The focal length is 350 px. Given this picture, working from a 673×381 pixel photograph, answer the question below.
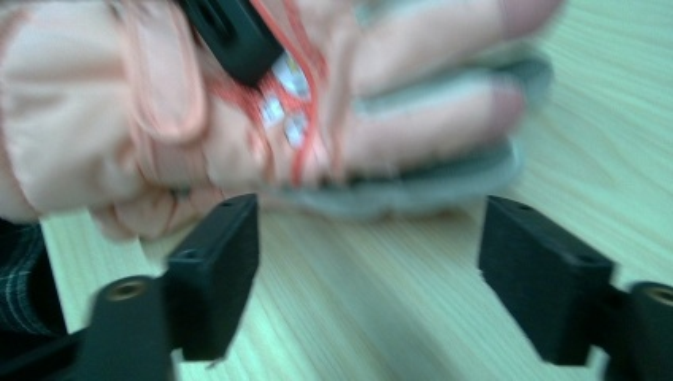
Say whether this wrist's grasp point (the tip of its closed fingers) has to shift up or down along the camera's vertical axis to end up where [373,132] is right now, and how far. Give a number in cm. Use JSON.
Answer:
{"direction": "up", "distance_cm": 2.7}

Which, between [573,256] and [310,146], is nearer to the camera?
[573,256]

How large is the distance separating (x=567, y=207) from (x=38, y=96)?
223mm

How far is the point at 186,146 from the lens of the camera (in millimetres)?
138

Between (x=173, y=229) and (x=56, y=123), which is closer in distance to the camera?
(x=56, y=123)

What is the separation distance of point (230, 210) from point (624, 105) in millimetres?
211

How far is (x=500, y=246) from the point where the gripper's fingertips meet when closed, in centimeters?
4.2

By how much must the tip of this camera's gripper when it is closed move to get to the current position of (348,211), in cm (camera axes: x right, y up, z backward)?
(-0.3, -0.3, -4.6)

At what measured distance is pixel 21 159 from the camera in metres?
0.130

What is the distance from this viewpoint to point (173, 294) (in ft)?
0.218

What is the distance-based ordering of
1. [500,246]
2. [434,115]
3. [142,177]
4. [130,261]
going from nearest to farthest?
[500,246], [434,115], [142,177], [130,261]

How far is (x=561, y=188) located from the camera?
16.3 cm

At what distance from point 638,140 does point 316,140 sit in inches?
6.38

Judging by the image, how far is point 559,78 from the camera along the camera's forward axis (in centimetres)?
20.0

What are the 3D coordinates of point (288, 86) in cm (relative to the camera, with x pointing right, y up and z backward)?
(-1.9, 4.1, -13.6)

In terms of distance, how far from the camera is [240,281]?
8.3 cm

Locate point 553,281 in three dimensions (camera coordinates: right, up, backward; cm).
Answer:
(4.4, -1.8, -6.9)

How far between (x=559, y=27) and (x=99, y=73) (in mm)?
261

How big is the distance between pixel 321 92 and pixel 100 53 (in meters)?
0.084

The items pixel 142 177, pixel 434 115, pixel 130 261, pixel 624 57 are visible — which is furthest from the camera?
pixel 624 57

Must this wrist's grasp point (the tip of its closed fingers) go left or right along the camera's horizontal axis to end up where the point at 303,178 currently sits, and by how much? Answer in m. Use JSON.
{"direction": "left", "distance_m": 0.022}

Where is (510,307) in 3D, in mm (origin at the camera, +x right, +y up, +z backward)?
(43, -29, -85)

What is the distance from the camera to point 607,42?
0.210 metres

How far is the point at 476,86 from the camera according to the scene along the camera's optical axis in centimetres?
11.5

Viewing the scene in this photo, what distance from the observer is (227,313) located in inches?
2.98

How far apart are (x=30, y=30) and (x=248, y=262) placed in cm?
12.3

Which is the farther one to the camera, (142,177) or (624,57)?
(624,57)
